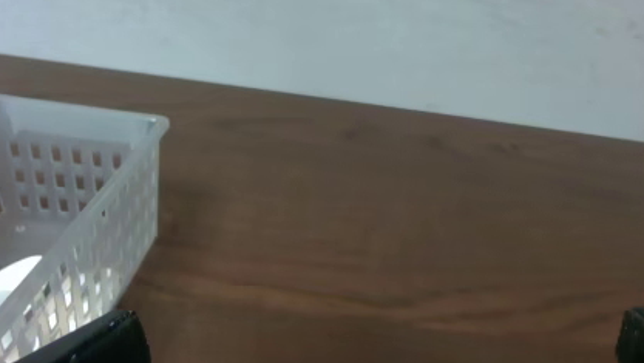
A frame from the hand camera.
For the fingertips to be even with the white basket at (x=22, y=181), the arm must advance 23.3 centimetres.
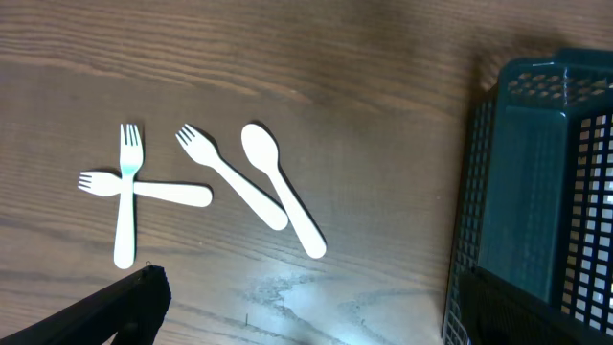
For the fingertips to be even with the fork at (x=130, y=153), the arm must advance 25.3 centimetres.
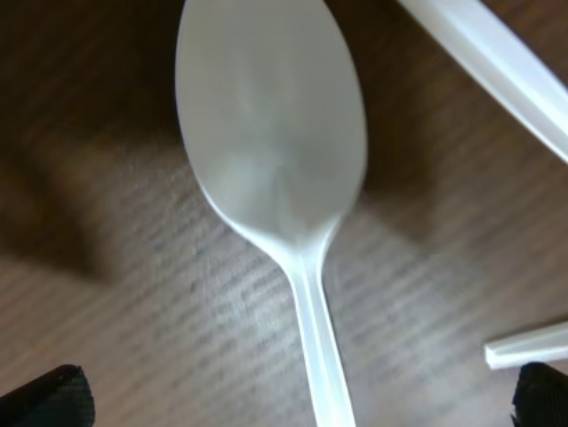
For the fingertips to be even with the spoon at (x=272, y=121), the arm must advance 3.2 centimetres.
